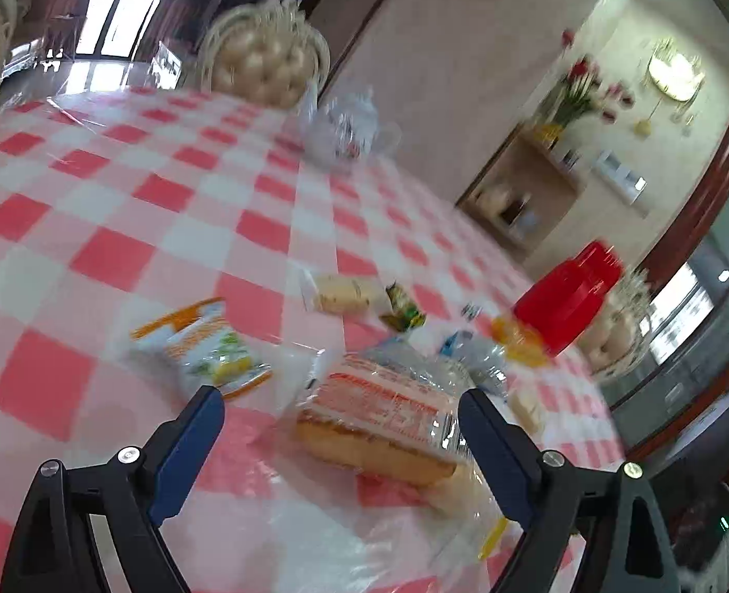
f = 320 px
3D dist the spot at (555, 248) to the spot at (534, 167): 14.3 inches.
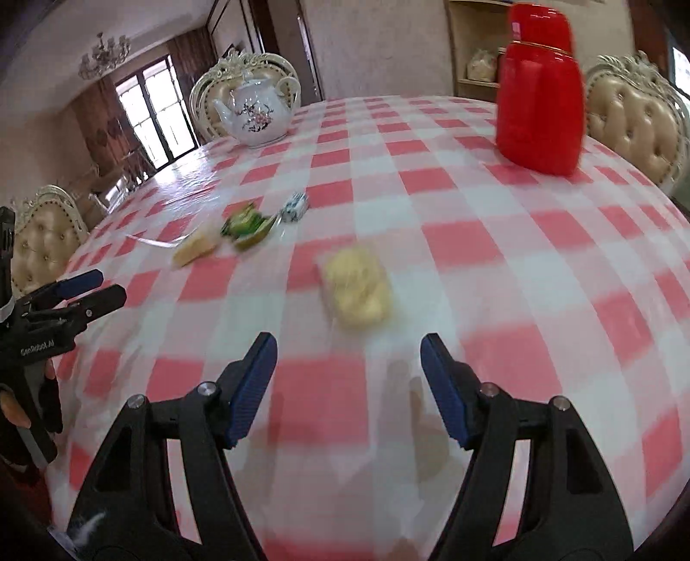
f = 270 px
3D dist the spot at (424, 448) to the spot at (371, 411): 1.4 inches.
